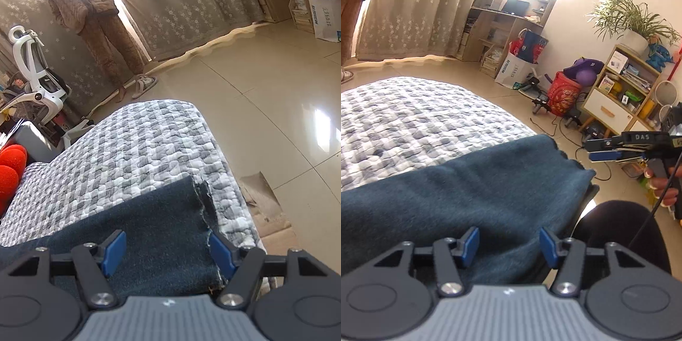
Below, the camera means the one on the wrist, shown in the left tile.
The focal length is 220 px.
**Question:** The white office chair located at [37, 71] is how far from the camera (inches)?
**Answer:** roughly 48.2 in

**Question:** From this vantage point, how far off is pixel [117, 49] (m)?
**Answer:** roughly 1.729 m

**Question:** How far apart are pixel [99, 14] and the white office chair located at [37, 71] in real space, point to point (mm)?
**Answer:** roughly 697 mm

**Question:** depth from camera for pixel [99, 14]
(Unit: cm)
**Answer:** roughly 139.3 cm

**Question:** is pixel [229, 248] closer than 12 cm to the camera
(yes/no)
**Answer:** yes

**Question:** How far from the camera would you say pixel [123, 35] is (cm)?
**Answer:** roughly 162.2 cm

